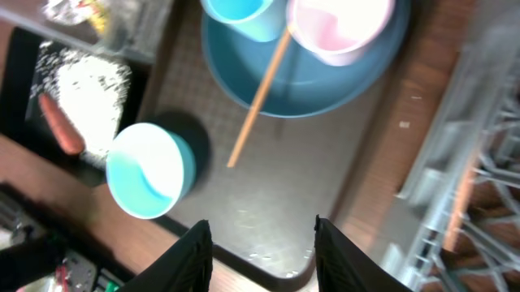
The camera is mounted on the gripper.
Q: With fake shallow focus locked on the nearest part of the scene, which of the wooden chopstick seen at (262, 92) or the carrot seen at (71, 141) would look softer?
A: the carrot
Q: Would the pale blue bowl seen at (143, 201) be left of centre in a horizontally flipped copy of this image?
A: no
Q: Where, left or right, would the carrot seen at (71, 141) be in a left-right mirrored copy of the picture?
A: right
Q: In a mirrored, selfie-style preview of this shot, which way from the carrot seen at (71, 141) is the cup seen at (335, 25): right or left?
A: left
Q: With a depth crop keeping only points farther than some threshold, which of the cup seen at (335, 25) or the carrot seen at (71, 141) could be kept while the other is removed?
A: the carrot
